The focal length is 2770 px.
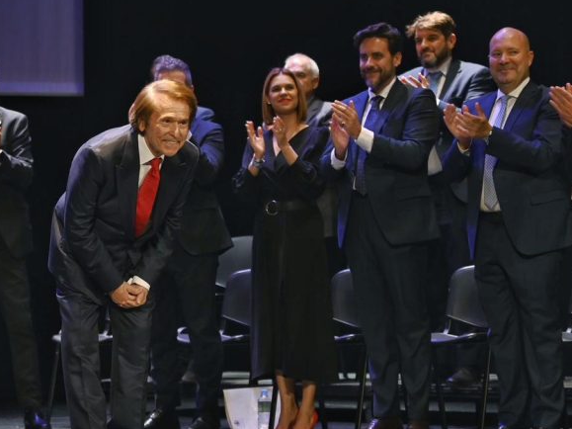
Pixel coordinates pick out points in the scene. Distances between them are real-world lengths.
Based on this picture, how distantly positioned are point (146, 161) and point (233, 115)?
6860 millimetres

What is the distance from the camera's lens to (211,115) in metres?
11.5

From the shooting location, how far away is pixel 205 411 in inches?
448

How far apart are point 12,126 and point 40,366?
3.59 metres

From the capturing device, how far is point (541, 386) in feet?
32.8

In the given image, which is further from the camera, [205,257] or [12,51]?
[12,51]

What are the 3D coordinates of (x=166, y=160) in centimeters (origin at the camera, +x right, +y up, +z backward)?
(-36, 16, -844)

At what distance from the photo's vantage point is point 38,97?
14716 mm

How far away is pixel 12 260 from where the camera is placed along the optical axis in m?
11.6

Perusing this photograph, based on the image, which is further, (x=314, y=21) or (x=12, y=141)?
(x=314, y=21)

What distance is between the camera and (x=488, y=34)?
46.5 ft

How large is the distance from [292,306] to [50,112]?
426cm

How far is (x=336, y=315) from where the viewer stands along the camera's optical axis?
11764 mm

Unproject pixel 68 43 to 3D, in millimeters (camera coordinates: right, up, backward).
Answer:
(-1113, 873, -14182)

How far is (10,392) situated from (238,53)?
87.8 inches

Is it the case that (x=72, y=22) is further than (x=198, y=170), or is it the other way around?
(x=72, y=22)

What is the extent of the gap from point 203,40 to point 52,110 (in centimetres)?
93

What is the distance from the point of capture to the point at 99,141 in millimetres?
8301

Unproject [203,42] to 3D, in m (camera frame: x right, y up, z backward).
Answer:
(-0.45, 0.94, -15.13)

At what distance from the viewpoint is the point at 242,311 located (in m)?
12.4

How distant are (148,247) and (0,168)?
2829mm
